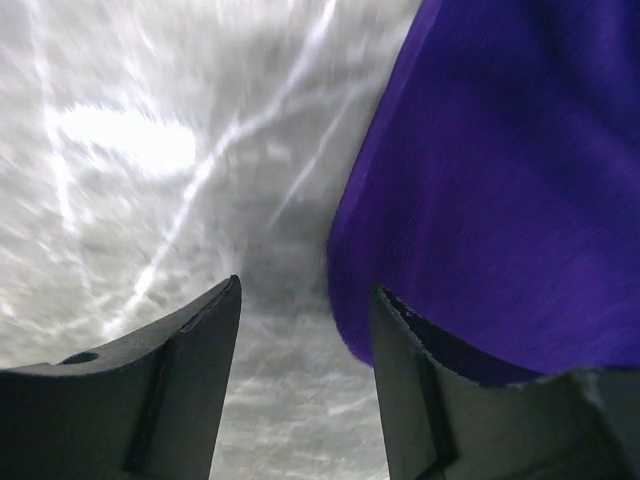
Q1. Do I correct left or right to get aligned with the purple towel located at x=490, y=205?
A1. To bring the tool in line with the purple towel located at x=490, y=205, nudge it right.

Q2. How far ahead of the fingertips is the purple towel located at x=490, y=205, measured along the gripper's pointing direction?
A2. Ignoring sideways offset, the purple towel located at x=490, y=205 is ahead of the fingertips along the gripper's pointing direction by 1.1 inches.

